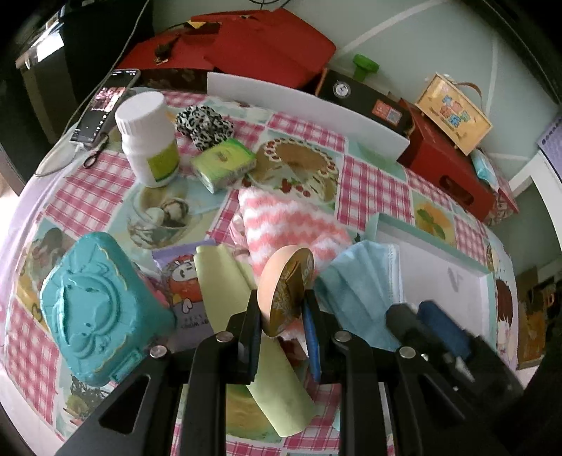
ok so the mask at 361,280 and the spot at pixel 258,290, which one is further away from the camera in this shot the mask at 361,280
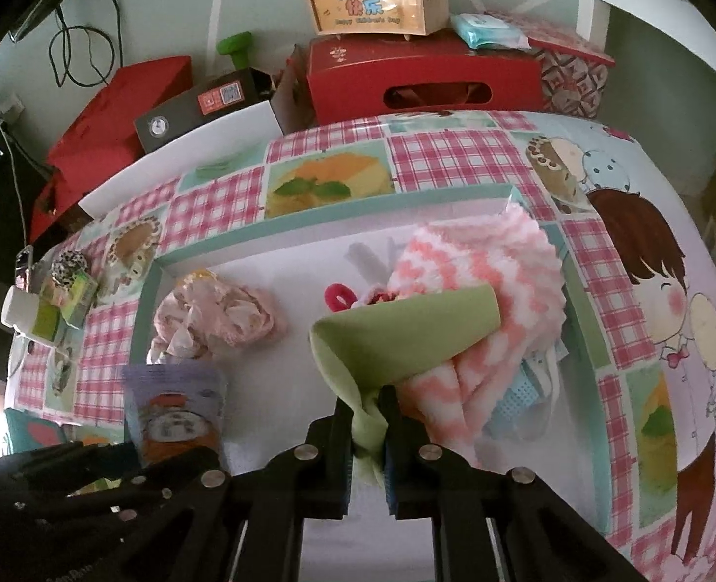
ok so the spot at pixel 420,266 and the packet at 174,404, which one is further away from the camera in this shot the spot at pixel 420,266
